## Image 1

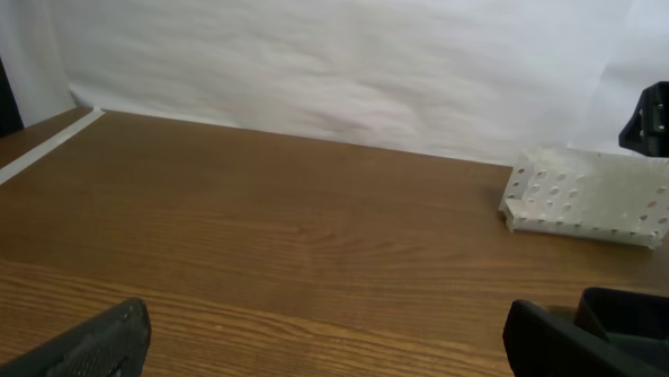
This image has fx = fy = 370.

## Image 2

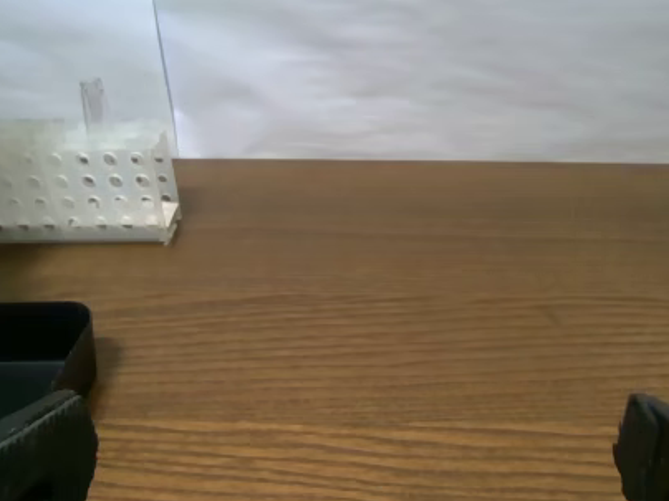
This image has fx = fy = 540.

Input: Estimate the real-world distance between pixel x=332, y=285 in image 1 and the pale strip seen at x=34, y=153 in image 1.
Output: 48.6 centimeters
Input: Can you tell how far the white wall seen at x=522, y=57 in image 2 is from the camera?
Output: 56.0 centimeters
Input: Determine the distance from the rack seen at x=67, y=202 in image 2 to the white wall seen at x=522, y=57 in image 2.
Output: 46.1 centimeters
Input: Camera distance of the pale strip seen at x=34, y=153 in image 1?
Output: 51.3 centimeters
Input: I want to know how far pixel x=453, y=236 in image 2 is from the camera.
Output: 48.0 centimeters
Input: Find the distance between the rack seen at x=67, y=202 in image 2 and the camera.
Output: 46.4 centimeters
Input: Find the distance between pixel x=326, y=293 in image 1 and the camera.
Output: 33.9 centimeters
